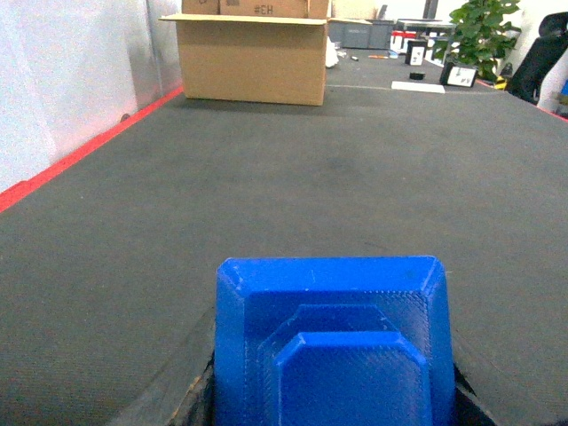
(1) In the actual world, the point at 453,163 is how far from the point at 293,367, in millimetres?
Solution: 818 millimeters.
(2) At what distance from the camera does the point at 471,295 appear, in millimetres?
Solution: 422 millimeters.
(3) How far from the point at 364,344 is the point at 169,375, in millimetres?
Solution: 37 millimeters.
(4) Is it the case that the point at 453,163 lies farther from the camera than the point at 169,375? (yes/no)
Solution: Yes.
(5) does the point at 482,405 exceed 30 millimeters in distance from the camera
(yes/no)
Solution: Yes.
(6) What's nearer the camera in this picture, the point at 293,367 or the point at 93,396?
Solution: The point at 293,367.
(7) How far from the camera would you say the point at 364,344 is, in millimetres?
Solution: 63 millimeters.
